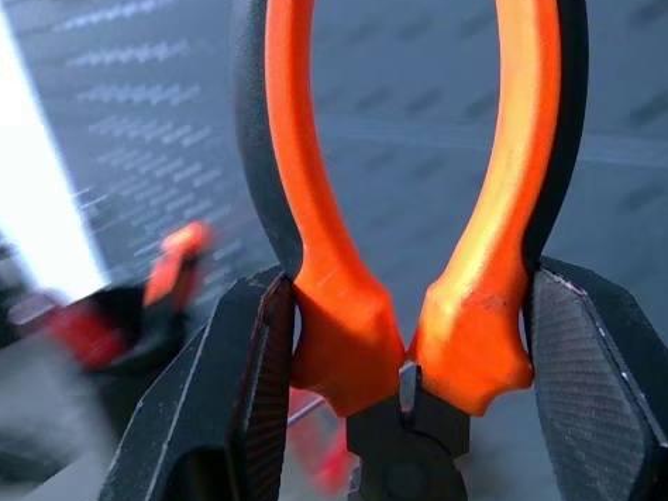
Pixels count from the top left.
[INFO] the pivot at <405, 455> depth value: 3.7 inches
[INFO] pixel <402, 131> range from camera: 8.6 inches
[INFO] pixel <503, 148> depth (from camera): 3.3 inches
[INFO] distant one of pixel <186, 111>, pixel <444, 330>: pixel <186, 111>
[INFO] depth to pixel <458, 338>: 3.5 inches
